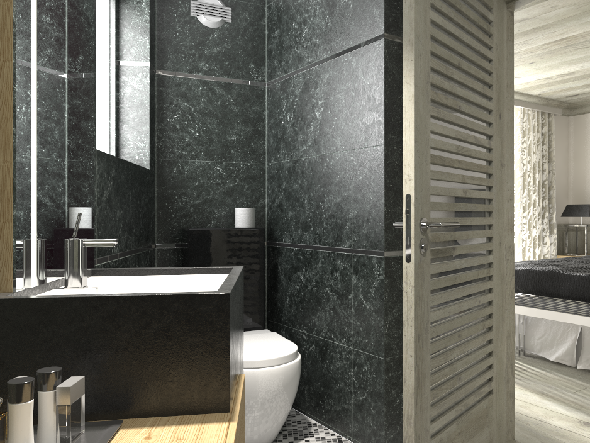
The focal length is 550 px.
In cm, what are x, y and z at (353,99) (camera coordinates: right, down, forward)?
(32, -67, 302)

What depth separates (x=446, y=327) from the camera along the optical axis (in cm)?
232

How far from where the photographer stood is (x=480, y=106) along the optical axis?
2636 mm

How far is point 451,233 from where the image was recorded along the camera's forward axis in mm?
2358

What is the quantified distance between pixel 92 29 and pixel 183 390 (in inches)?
58.6

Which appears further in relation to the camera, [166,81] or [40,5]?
[166,81]

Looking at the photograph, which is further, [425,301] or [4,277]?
[425,301]

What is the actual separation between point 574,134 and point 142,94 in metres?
6.23

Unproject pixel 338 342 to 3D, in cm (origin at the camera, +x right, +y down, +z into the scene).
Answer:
(25, 69, 317)

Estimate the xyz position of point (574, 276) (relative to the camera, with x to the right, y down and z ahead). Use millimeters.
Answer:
(2337, 465, 4351)

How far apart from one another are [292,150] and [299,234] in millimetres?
556

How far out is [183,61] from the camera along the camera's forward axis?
148 inches

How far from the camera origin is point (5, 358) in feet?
4.93

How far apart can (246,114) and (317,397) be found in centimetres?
195

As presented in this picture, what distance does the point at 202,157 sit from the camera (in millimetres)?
3804

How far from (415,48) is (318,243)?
1532 millimetres

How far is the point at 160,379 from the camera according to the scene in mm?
1519

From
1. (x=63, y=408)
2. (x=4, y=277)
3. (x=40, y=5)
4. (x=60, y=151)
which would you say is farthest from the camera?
(x=63, y=408)

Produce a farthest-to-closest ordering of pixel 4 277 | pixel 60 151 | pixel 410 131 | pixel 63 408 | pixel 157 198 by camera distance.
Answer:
1. pixel 63 408
2. pixel 157 198
3. pixel 410 131
4. pixel 60 151
5. pixel 4 277

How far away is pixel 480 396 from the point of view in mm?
2623

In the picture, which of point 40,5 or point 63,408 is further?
point 63,408

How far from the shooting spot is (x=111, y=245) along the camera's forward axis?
74.5 inches

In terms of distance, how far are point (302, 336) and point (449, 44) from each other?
79.6 inches
